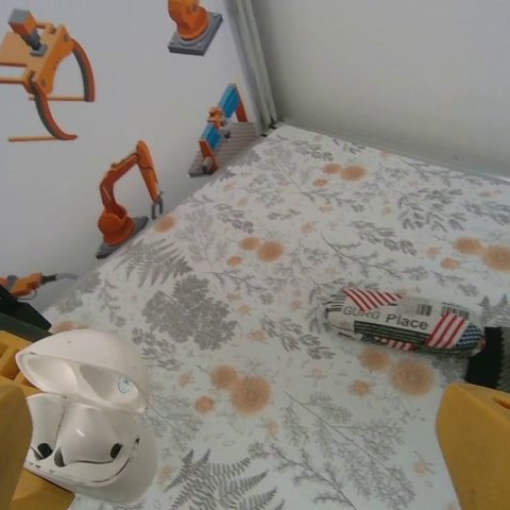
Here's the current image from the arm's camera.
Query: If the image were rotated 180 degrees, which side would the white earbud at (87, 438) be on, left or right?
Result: right
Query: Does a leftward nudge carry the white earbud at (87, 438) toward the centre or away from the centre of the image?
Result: away from the centre
